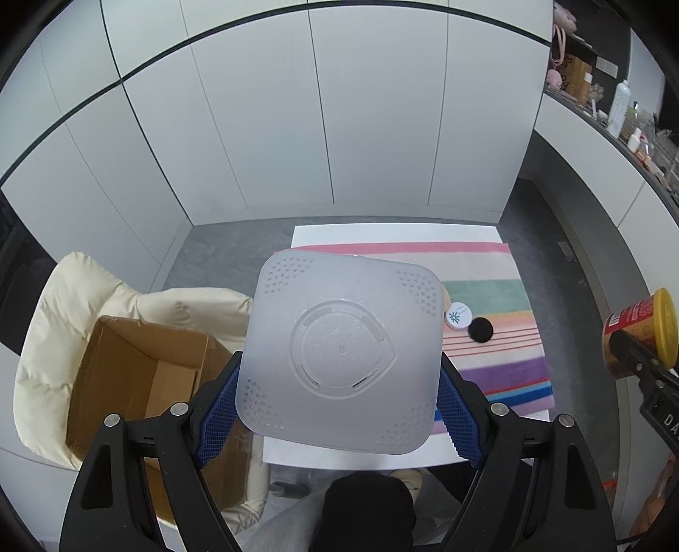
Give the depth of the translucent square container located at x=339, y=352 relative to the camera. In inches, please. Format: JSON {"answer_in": 3.7}
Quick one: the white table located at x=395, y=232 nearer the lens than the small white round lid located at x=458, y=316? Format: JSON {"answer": false}
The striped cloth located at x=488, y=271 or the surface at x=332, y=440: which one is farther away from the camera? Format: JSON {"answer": "striped cloth located at x=488, y=271"}
